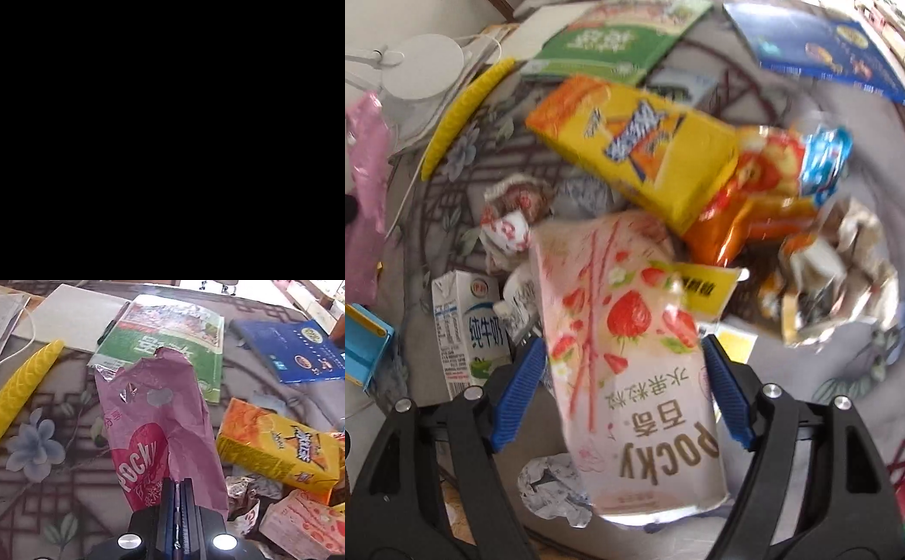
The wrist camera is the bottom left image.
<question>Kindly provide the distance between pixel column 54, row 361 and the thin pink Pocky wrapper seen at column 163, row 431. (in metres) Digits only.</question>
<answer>0.308</answer>
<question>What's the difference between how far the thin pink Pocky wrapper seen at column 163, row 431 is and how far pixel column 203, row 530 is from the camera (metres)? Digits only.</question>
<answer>0.035</answer>
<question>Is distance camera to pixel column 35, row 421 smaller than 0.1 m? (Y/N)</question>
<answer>N</answer>
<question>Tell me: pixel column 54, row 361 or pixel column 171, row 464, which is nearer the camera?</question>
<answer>pixel column 171, row 464</answer>
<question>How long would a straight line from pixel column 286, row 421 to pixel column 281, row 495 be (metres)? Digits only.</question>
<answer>0.075</answer>
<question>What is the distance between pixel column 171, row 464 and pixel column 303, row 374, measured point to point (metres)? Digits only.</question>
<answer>0.430</answer>
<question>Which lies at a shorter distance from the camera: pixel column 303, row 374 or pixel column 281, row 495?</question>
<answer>pixel column 281, row 495</answer>
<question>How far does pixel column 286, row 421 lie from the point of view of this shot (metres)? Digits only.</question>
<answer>0.273</answer>
